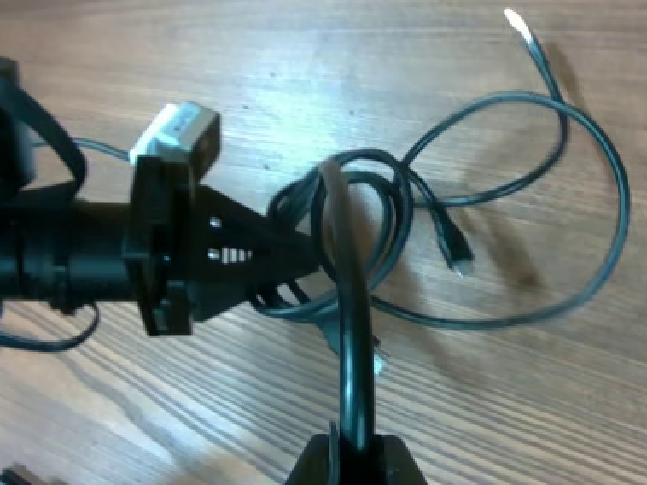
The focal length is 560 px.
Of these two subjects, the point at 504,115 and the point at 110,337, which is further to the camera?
the point at 110,337

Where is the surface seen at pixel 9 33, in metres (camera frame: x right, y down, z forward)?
(-0.361, -0.241, 0.666)

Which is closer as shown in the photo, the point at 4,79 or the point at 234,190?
the point at 4,79

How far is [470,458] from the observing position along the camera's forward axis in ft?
1.124

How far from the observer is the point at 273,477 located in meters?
0.408

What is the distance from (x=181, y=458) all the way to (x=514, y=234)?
0.316 m

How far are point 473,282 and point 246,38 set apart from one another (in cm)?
29.2

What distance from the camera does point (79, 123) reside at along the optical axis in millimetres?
579

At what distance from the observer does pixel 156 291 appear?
30.1cm

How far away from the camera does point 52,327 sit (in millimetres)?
551

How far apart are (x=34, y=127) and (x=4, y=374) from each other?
39.7cm

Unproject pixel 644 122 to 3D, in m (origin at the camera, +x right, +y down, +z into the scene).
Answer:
(0.195, -0.073, 0.324)

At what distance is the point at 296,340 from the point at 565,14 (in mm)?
294

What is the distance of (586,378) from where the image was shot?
317mm

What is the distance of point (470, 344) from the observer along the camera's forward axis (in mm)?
354

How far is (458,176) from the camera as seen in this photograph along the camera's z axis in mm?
376

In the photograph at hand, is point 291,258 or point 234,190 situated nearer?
point 291,258
